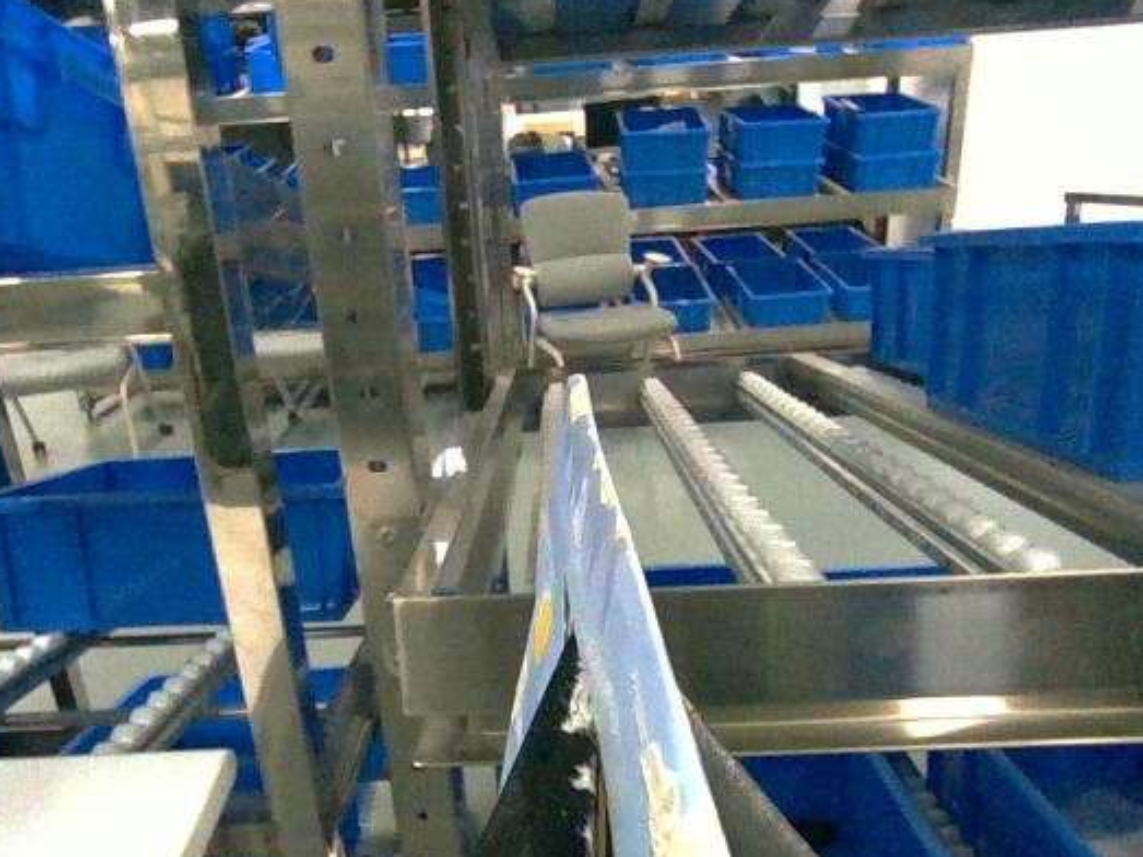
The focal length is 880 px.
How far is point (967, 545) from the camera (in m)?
0.605
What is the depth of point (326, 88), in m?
0.490
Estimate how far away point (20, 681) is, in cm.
99.0
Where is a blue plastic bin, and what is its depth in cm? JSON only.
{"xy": [1063, 342], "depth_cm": 65.4}
